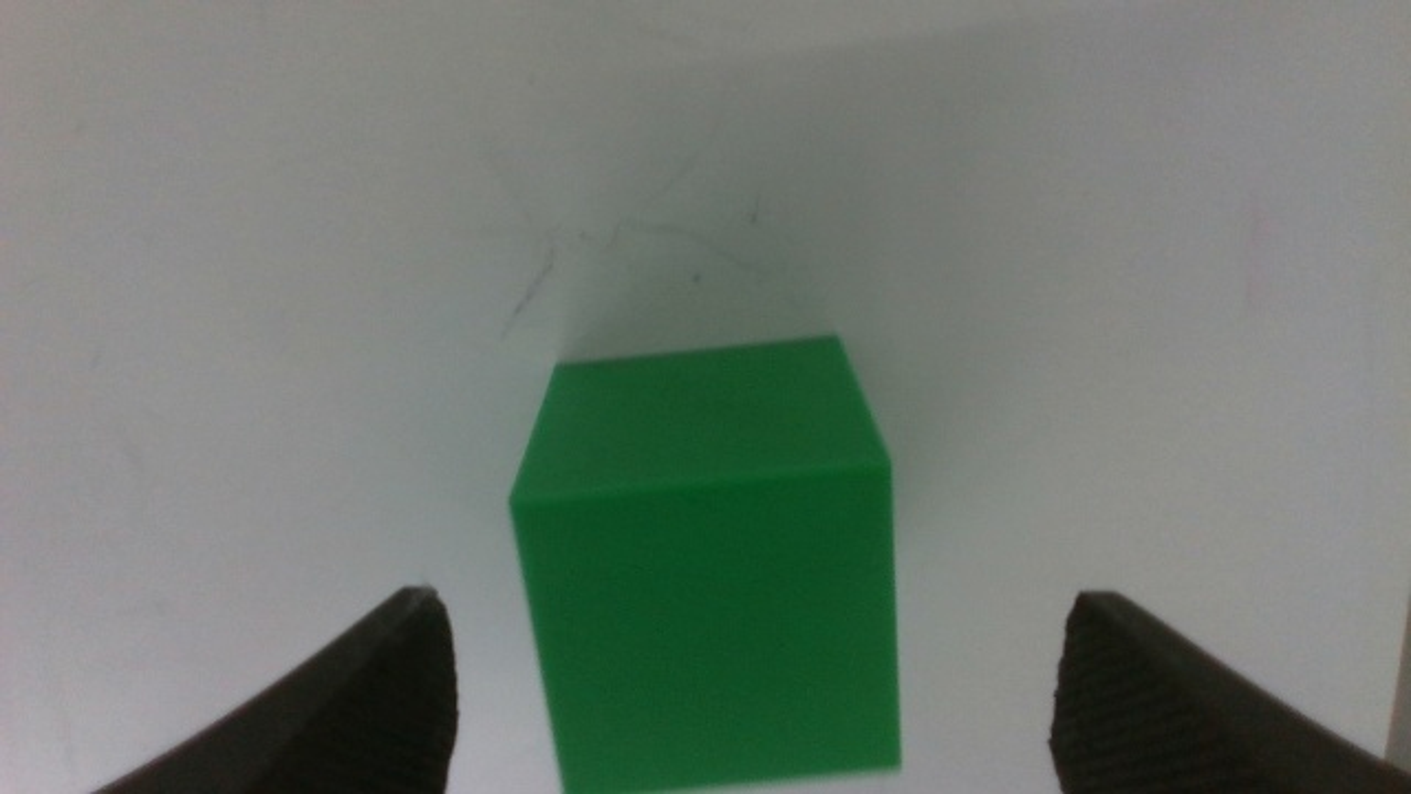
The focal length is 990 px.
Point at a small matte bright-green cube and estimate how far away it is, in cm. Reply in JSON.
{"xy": [706, 561], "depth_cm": 12.5}
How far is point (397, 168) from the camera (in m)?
0.155
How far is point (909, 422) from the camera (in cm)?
17.2
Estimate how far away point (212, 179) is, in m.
0.155
